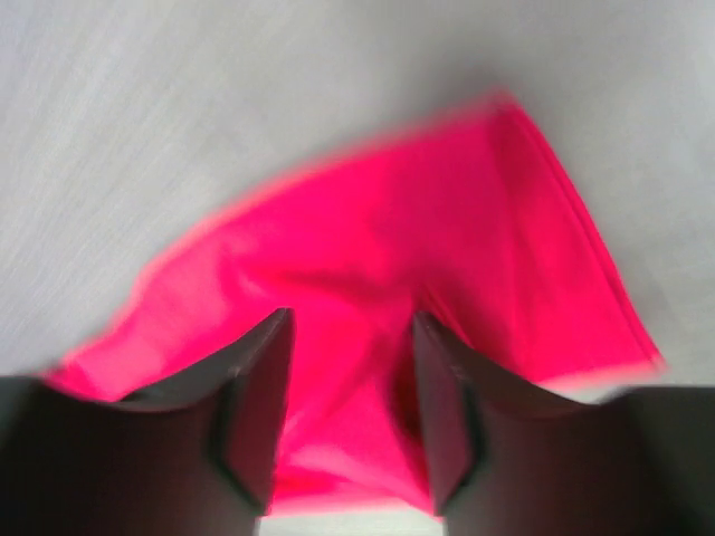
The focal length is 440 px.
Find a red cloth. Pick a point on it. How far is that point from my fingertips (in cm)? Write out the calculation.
Where the fingertips would meet: at (350, 320), depth ≈ 14.9 cm
Red cloth: at (458, 220), depth ≈ 14.7 cm
Ahead = object depth - fingertip depth = 14.7 - 14.9 = -0.2 cm
Right of the fingertips ≈ 3.6 cm
Down from the fingertips ≈ -3.4 cm
Straight-line distance = sqrt(ahead^2 + right^2 + down^2) = sqrt((-0.2)^2 + 3.6^2 + (-3.4)^2) = 5.0 cm
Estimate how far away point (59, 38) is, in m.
0.205
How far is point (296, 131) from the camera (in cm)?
17.2
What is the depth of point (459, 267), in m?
0.154
